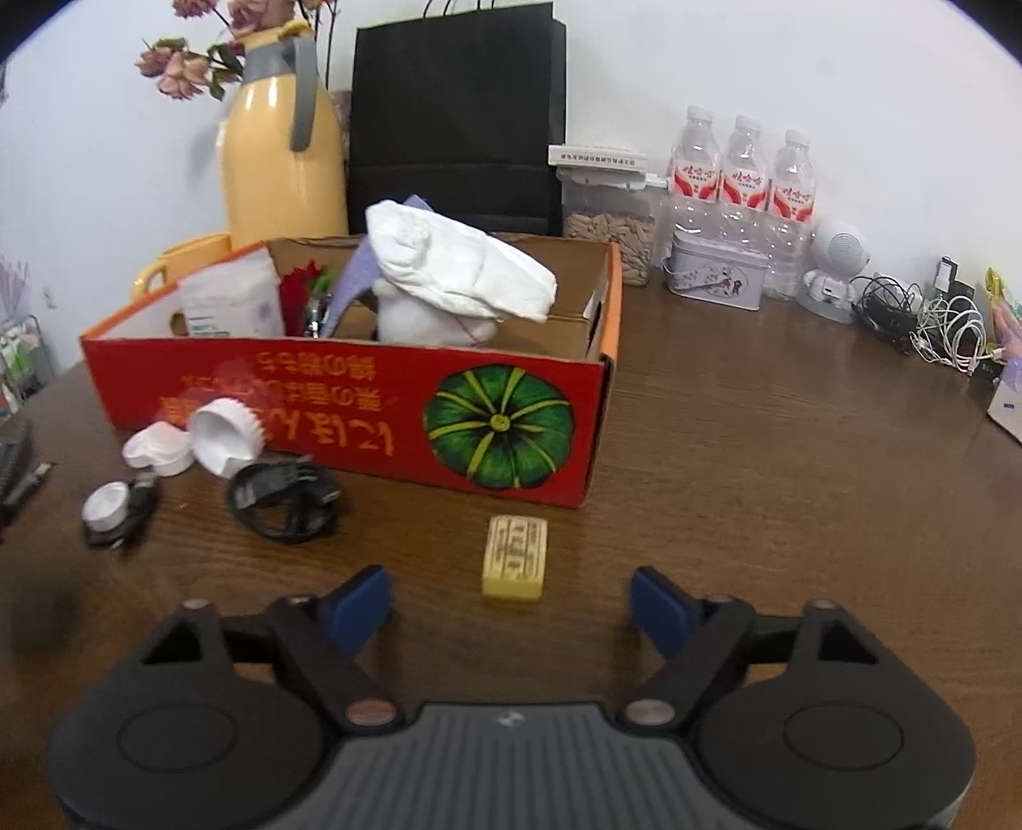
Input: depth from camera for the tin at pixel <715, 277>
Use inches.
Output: Approx. 17.5 inches.
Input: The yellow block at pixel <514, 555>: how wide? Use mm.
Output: Approx. 23 millimetres.
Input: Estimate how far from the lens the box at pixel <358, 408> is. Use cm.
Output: Approx. 19.0 centimetres.
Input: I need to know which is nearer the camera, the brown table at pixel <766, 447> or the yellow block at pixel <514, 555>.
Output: The yellow block.
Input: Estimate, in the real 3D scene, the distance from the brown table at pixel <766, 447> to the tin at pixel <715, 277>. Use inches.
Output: Approx. 11.0 inches.
